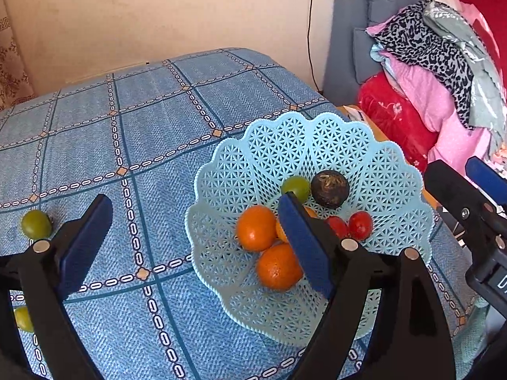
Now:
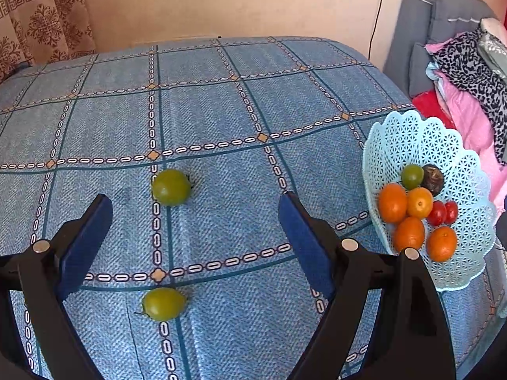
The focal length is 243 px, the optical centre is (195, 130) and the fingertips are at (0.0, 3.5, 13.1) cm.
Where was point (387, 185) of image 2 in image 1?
[256, 205]
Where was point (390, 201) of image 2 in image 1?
[246, 226]
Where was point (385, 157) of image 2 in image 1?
[256, 173]
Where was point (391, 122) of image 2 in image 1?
[257, 132]
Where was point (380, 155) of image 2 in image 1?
[246, 173]
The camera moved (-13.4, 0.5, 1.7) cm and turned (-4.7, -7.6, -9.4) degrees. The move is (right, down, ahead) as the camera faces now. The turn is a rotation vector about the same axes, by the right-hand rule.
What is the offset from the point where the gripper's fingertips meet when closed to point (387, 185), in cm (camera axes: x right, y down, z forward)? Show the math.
Same point in image 1: (256, 205)
Lens distortion: too large to triangulate
Depth by eye ≈ 18.6 cm
Right of the camera ≈ 19.8 cm
Down from the camera ≈ 5.6 cm
From the fingertips = (right, down, depth) − fingertips = (19.8, 5.6, 18.6) − (0.0, 3.5, 13.1) = (19.8, 2.1, 5.5) cm
Would closing now pinch that exact spot? no
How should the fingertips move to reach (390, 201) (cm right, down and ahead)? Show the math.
Same point in image 1: (246, 226)
Lens distortion: too large to triangulate
Depth by eye ≈ 16.9 cm
Right of the camera ≈ 18.8 cm
Down from the camera ≈ 6.8 cm
From the fingertips = (right, down, depth) − fingertips = (18.8, 6.8, 16.9) − (0.0, 3.5, 13.1) = (18.8, 3.3, 3.8) cm
Would closing now pinch that exact spot? no
